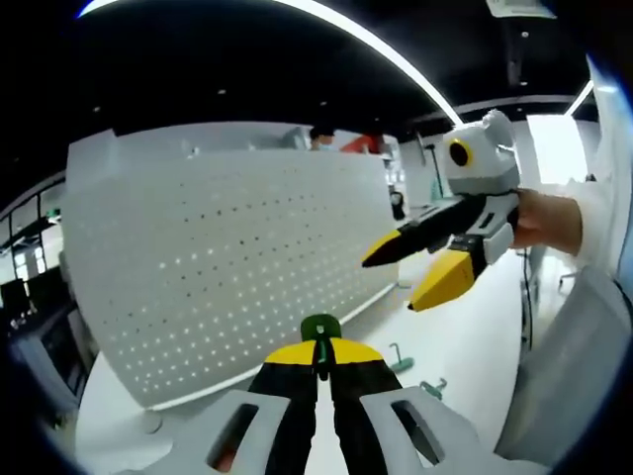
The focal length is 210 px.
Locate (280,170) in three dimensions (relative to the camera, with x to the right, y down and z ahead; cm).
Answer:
(-6.7, -12.4, 34.5)

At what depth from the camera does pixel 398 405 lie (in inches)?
1.90

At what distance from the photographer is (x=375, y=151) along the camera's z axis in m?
4.46

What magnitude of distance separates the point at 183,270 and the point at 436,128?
622.8cm

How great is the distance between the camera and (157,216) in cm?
22.3

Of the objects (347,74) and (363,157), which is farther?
(347,74)

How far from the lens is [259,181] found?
32.2 centimetres

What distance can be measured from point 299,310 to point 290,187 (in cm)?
22.2

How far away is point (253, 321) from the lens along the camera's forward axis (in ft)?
1.04

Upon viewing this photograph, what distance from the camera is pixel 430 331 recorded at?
335mm

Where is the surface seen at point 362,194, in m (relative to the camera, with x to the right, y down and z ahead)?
(0.102, -0.113, 0.481)

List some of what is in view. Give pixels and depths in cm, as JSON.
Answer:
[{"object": "white table", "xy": [465, 336], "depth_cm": 28.1}, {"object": "green hook", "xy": [320, 329], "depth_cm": 11.7}, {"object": "pegboard", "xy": [237, 267], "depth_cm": 30.2}]

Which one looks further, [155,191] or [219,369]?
[219,369]

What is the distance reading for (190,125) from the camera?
82.44 inches

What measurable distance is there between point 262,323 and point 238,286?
0.08 metres

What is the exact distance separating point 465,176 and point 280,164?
0.943ft

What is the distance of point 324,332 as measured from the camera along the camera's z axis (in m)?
0.12

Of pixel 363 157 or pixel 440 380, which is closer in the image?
pixel 440 380
